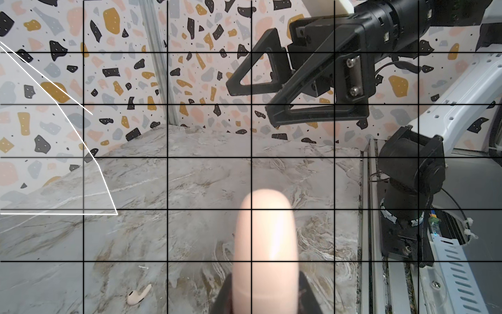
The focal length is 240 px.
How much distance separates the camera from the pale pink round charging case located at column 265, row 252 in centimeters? 6.9 centimetres
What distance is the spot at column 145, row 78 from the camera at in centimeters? 84.3 centimetres
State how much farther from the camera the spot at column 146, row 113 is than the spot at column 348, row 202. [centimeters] 39.5 centimetres
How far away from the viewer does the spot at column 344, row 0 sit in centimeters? 18.6 centimetres
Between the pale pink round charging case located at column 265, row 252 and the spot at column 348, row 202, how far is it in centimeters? 45.4 centimetres
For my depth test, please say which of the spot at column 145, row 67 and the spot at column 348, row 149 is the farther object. The spot at column 145, row 67
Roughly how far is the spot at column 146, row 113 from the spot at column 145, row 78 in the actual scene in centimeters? 11.1 centimetres
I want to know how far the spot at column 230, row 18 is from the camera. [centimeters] 73.3 centimetres
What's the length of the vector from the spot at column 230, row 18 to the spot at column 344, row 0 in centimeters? 62.9 centimetres
